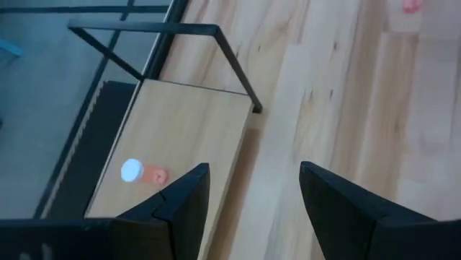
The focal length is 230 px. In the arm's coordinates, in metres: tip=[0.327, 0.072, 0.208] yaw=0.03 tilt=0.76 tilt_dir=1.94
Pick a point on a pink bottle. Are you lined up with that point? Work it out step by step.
Pink bottle: at (138, 172)
Spot straight below the gripper: (292, 203)
Offset right in the image ~ -0.161 m
Offset up in the image ~ 0.032 m
Image right, in the arm's axes = (cos(yaw), sin(yaw)) = (cos(0.03), sin(0.03)) = (1.000, 0.030)
Image up, in the arm's axes = (-sin(yaw), cos(yaw)) = (-0.030, 1.000)
Move = offset right * image right + offset up * image up = -0.161 * (1.000, 0.030) + 0.032 * (-0.030, 1.000) = (-0.162, 0.027) m
Target = tip + move = (0.327, 0.072) + (-0.162, 0.027) = (0.165, 0.099) m
Length of the move = sqrt((-0.162)**2 + 0.027**2) = 0.164 m
Lined up (within 0.02 m)? 0.164 >= 0.02, so no
